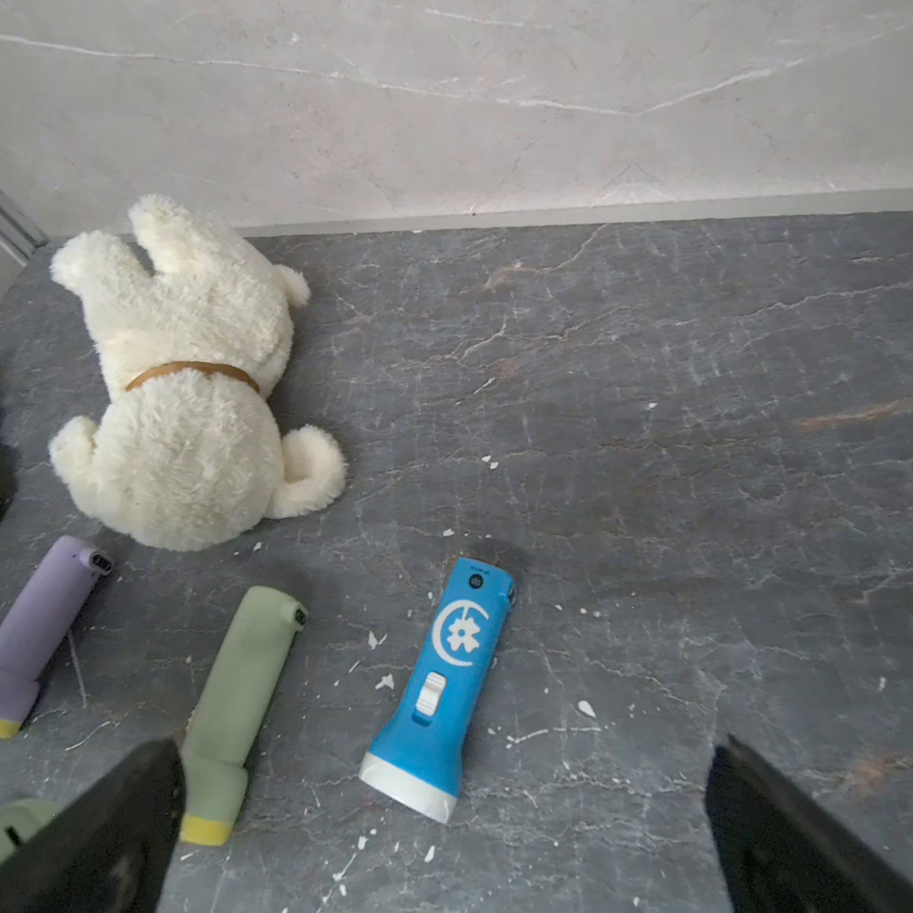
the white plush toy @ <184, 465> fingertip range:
11 inches
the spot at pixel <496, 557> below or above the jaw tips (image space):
above
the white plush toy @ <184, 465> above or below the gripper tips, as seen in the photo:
above
